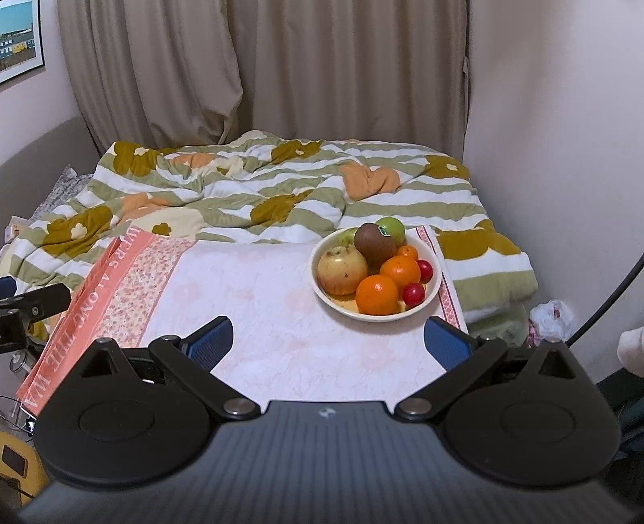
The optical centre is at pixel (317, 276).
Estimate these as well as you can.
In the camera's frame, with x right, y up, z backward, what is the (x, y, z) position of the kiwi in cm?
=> [6.6, 0.9, -42.6]
